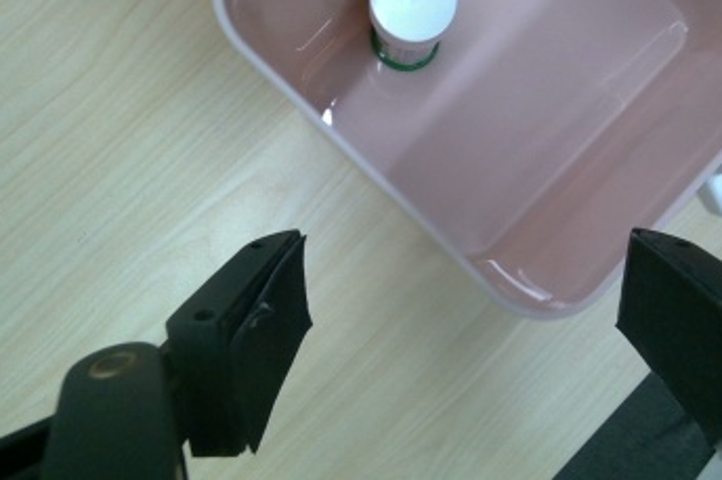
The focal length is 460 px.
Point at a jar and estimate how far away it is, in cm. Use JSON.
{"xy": [412, 9], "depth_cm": 20.6}
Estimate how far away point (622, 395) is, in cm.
28.6
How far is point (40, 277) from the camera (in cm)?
24.7
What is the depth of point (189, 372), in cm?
6.6
